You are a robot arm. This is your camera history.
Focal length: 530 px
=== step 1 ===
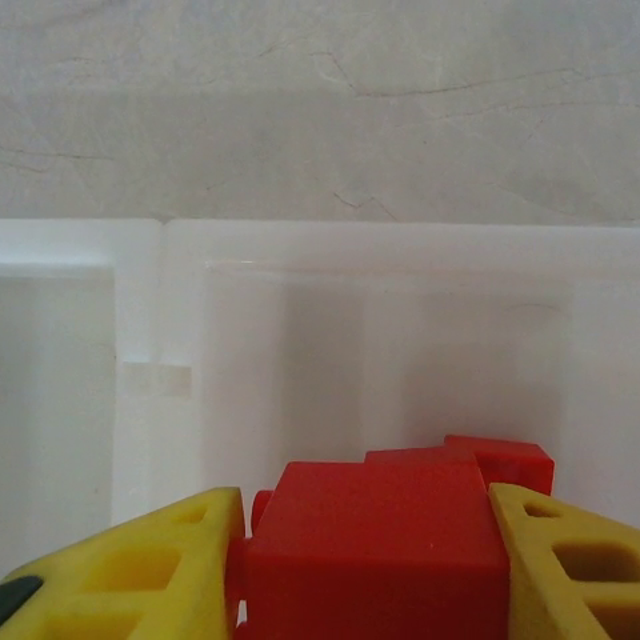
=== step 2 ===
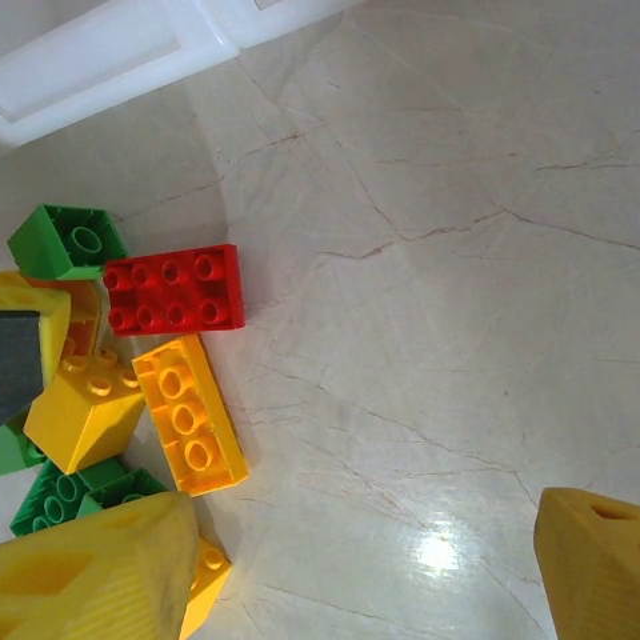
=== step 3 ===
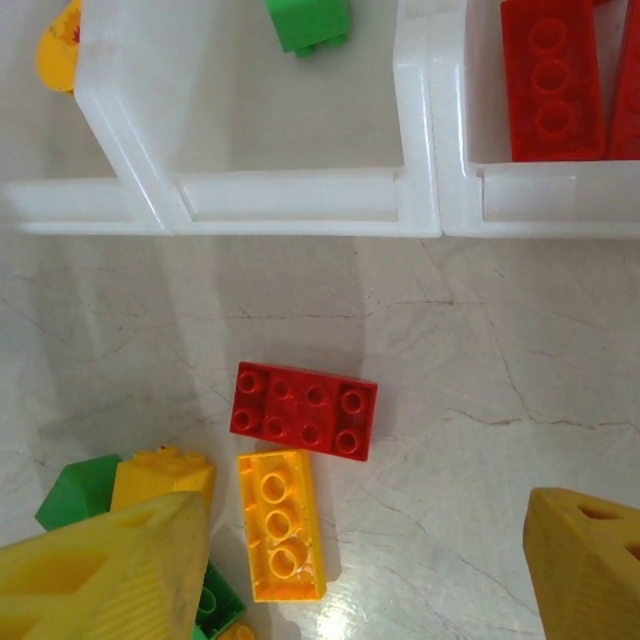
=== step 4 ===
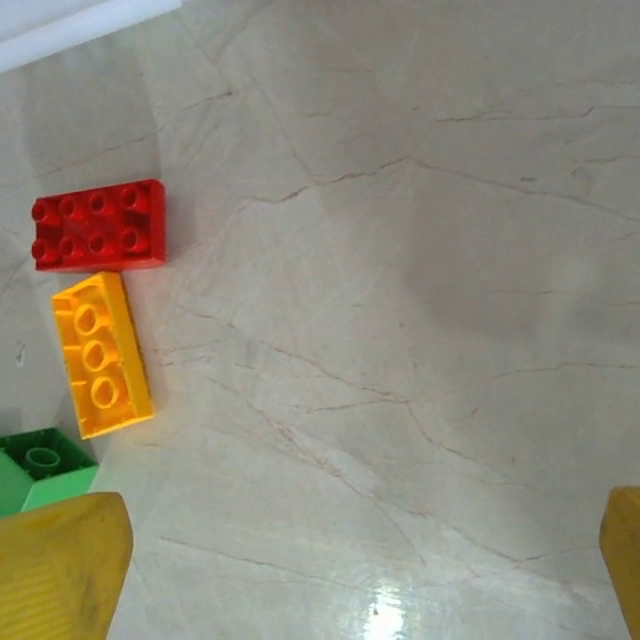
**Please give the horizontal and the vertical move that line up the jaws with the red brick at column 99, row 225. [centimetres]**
left by 10.6 / up by 1.5

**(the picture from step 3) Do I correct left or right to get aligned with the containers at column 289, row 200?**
left

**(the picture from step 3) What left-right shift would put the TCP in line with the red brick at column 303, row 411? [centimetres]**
left by 2.4

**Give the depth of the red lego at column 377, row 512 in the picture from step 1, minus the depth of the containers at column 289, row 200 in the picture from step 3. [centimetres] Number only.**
-12.2

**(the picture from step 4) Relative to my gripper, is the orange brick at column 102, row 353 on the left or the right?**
left

